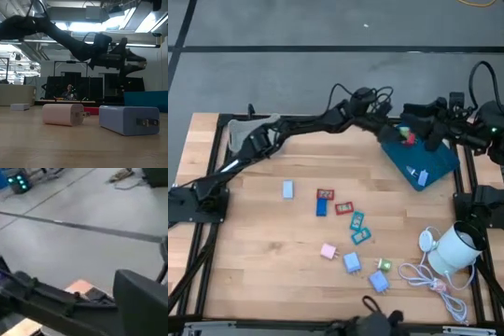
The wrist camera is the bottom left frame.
From the spot at pixel (141,267), how far is the spot at pixel (89,329)? Report lengths in m. Roughly is fine. Answer in a sentence. The distance is about 2.2 meters.
Could you figure out which of the spot at pixel (74,241) and the spot at pixel (46,286) is farther away? Tell me briefly. The spot at pixel (74,241).
Please compare the spot at pixel (45,214) and the spot at pixel (89,329) and say which is nearer to the camera. Answer in a sentence. The closer one is the spot at pixel (89,329).
The spot at pixel (141,267) — depth? Report lengths in m. Roughly is fine. Answer in a sentence. That's 2.6 meters.
I need to know: is the spot at pixel (151,260) over 1 meter from the camera? Return a boolean. true
